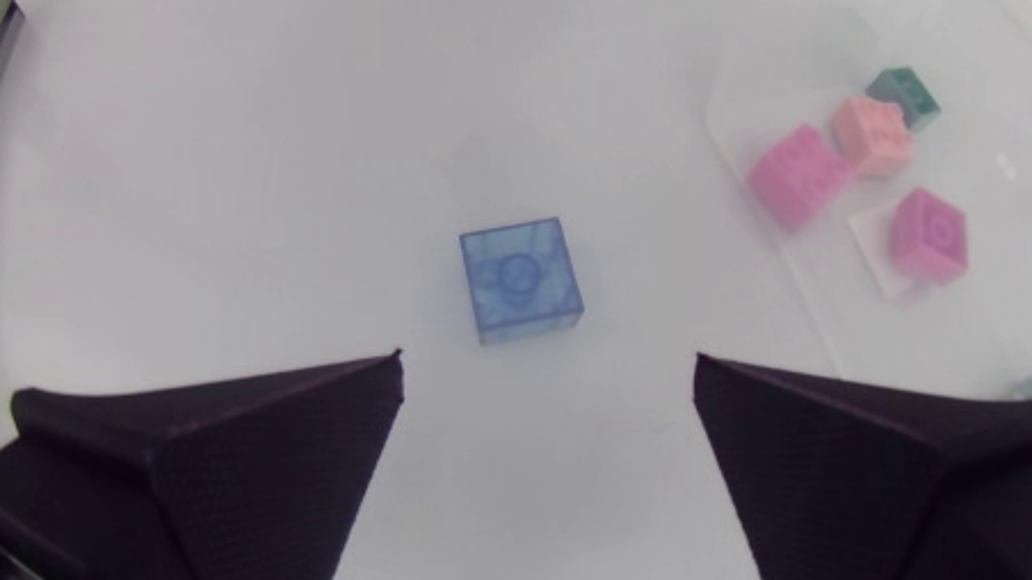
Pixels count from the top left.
Depth estimate for the blue brick, please.
Around 15.5 cm.
Exceeds 2 cm in width: the blue brick? Return a boolean.
True
